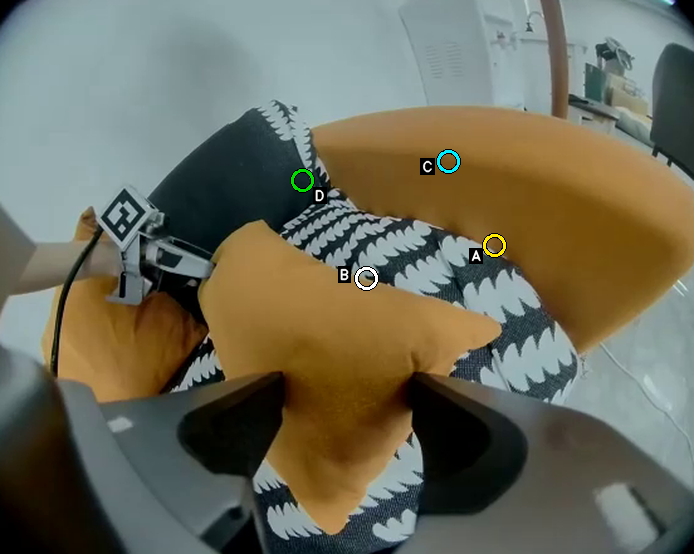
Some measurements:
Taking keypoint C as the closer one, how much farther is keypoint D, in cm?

about 24.4 cm

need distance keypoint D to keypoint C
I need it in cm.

about 33.4 cm

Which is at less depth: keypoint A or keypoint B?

keypoint A

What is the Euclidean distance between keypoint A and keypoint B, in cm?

about 15.2 cm

